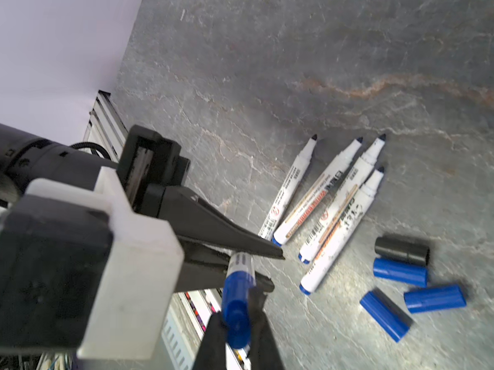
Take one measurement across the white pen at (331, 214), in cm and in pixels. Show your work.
Real size ≈ 12.4 cm
Endpoints: (302, 261), (384, 133)
Apparent size = √((384 − 302)² + (261 − 133)²) = 152 px
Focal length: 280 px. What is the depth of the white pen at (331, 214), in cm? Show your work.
Depth = focal length × real size / apparent size = 280 × 12.4 / 152 = 22.8 cm
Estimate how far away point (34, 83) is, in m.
0.575
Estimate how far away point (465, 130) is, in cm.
19.6
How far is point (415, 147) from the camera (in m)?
0.216
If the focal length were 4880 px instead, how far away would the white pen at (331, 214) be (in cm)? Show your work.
Depth = focal length × real size / apparent size = 4880 × 12.4 / 152 = 398.1 cm
